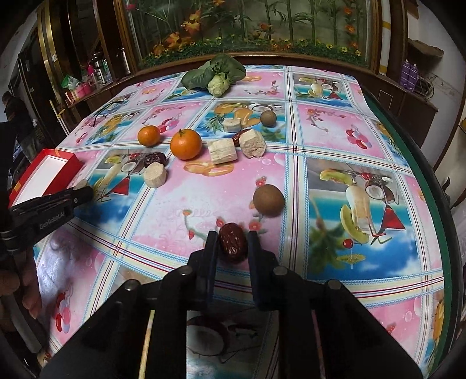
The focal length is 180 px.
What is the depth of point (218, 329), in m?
0.090
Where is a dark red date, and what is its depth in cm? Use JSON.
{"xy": [233, 243], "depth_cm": 11.2}
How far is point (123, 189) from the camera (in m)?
0.180
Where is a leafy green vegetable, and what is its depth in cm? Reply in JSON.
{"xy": [215, 72], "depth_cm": 29.7}
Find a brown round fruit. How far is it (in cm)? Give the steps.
Position in the image: (268, 200)
Edge pixels: (252, 196), (285, 204)
Size in the image = √((285 − 252)² + (204 − 196)²) = 34 px
Real size ≈ 2.5 cm
Distance = focal length × real size ÷ size in the image = 180 × 2.5 ÷ 34 = 13.2 cm
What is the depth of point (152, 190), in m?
0.173
